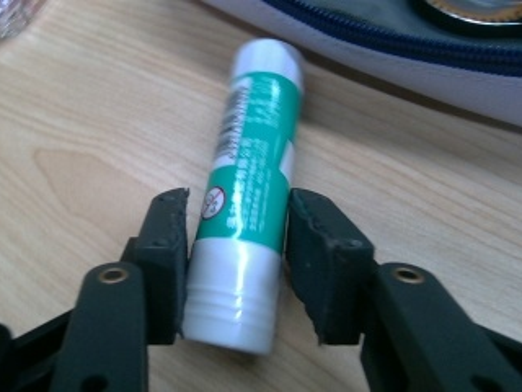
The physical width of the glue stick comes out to 21 mm.
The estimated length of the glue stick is 92 mm.
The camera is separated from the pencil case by 97 mm.
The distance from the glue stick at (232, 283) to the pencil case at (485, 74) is 90 mm.
